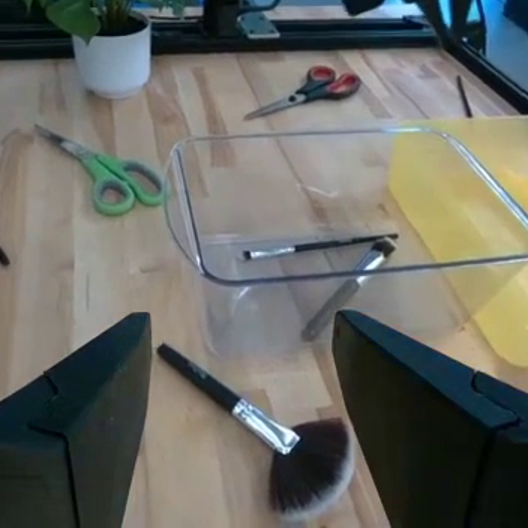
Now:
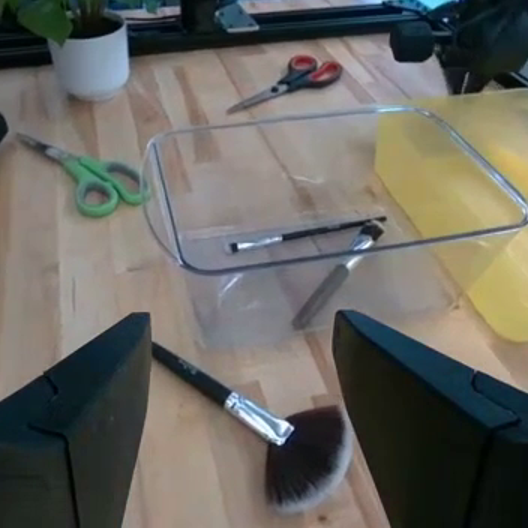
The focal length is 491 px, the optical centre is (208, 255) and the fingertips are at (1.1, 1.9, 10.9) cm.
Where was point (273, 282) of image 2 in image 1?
[285, 293]
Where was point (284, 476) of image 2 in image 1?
[288, 485]
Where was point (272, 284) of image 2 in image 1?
[283, 294]
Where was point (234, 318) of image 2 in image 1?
[245, 326]
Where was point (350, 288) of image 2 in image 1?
[358, 301]
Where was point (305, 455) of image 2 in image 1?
[309, 465]
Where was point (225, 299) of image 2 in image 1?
[238, 307]
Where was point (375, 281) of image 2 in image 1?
[384, 298]
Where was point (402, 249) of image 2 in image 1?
[413, 271]
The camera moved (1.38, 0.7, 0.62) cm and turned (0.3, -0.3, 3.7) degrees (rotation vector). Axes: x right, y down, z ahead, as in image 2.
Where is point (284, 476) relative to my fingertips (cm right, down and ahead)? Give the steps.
In image 1: (288, 485)
Lens distortion: small
Without the rotation = (288, 485) rotated by (-0.3, 0.3, -3.7) degrees = (306, 483)
Parallax in x = 306 - 284 = 22 px
Pixels from centre = 306 - 208 = 98 px
Depth = (focal length * move right - pixels from centre * move ahead) / parallax = (491 * 1.38 - 98 * 0.62) / 22 = (677.58 - 60.76) / 22 = 616.82 / 22 = 28.0 cm
Right of the camera = (x - centre x) * depth / focal length = (284 - 208) * 28.0 / 491 = 4.3 cm
Down from the camera = (y - centre y) * depth / focal length = (476 - 255) * 28.0 / 491 = 12.6 cm
From the fingertips = (right, down, depth) - fingertips = (4.3, 12.6, 28.0) - (1.1, 1.9, 10.9) = (3.2, 10.7, 17.1) cm
Would the fingertips close on that exact spot? no
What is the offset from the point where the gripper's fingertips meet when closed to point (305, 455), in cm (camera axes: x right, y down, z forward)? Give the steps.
In image 1: (309, 465)
Lens distortion: small
Without the rotation = (309, 465) rotated by (-0.3, 0.3, -3.7) degrees = (325, 461)
Parallax in x = 325 - 305 = 20 px
Pixels from centre = 325 - 208 = 117 px
Depth = (focal length * move right - pixels from centre * move ahead) / parallax = (491 * 1.38 - 117 * 0.62) / 20 = (677.58 - 72.54) / 20 = 605.04 / 20 = 30.3 cm
Right of the camera = (x - centre x) * depth / focal length = (305 - 208) * 30.3 / 491 = 6.0 cm
Down from the camera = (y - centre y) * depth / focal length = (455 - 255) * 30.3 / 491 = 12.3 cm
From the fingertips = (right, down, depth) - fingertips = (6.0, 12.3, 30.3) - (1.1, 1.9, 10.9) = (4.9, 10.4, 19.4) cm
Would the fingertips close on that exact spot? no
